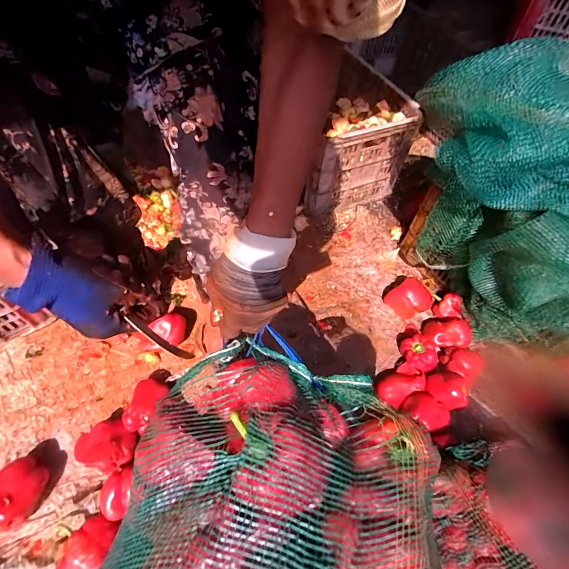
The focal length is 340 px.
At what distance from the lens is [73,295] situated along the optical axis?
11.73 inches

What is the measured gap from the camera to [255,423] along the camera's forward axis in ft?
1.139

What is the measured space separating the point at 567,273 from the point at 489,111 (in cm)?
31.1

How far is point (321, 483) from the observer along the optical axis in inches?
12.56

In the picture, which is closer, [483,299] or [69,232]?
[69,232]

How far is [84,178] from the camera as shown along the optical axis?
1.311 feet

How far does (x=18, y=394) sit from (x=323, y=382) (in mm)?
702

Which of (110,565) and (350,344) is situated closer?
(110,565)

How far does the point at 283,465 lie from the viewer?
31.9 centimetres

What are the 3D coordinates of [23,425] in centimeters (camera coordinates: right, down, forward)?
(-54.3, 29.3, 70.2)

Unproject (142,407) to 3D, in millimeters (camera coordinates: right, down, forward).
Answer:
(-283, 246, 674)

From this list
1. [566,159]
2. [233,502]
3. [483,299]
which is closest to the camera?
[233,502]

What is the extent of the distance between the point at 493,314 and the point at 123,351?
2.782 feet

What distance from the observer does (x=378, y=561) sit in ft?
0.976

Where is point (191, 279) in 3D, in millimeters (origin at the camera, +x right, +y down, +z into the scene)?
(-254, -14, 922)

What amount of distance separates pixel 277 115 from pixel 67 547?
72.1cm

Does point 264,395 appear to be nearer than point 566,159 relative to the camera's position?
Yes

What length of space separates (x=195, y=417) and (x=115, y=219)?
0.277 m

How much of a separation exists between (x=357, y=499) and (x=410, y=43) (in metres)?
1.519

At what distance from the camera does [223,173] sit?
386mm

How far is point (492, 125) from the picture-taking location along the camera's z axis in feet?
1.836

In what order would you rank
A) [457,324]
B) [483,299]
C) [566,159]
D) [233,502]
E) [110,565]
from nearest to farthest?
[233,502] < [110,565] < [566,159] < [483,299] < [457,324]

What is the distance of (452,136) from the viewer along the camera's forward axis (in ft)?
2.069
